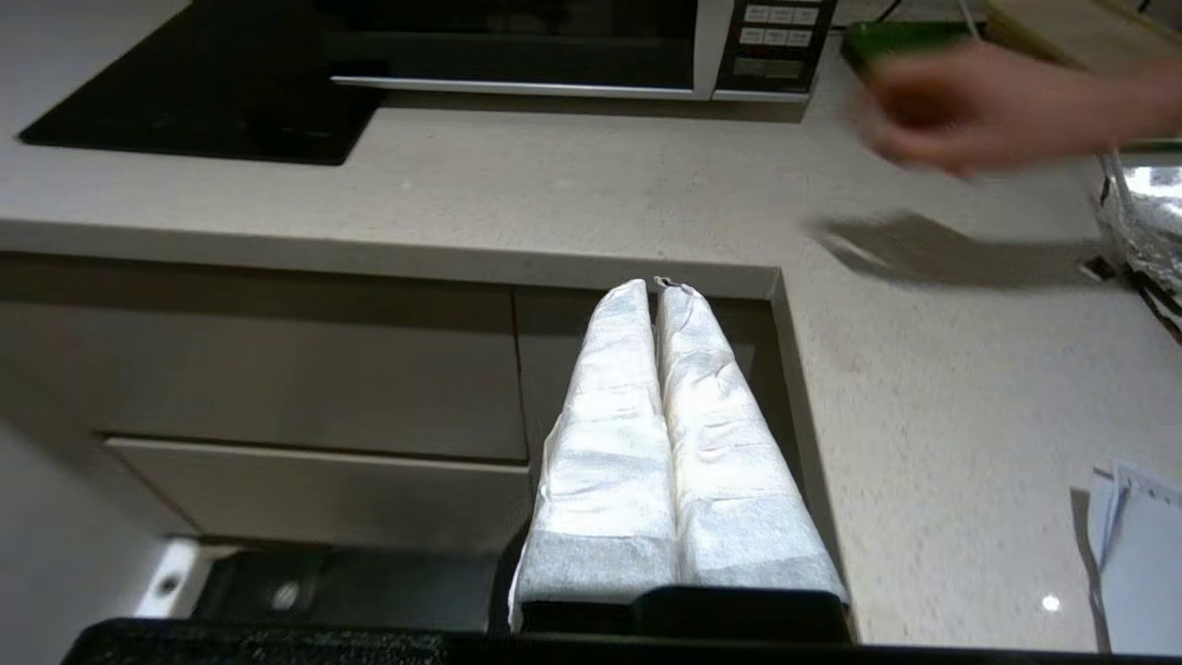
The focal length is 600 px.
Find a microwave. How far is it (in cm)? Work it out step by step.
Position in the image: (642, 49)
Endpoints: (325, 51), (820, 51)
Apparent span = 820 - 325 = 495 px
Real span ~ 47.2 cm
Distance = focal length * real span / apparent span = 600 * 47.2 / 495 = 57.2 cm
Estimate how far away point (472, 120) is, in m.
0.63
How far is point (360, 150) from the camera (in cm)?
59.4
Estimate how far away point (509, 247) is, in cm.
49.9
